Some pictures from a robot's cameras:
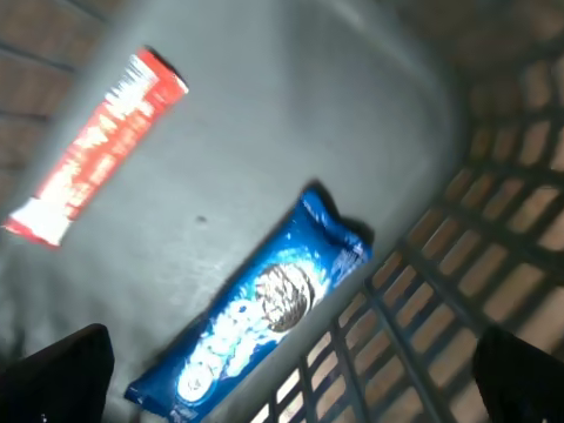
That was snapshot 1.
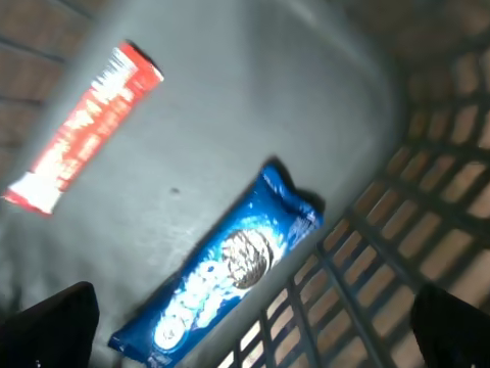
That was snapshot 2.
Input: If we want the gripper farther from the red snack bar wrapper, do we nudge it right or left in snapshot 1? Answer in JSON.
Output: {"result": "right"}
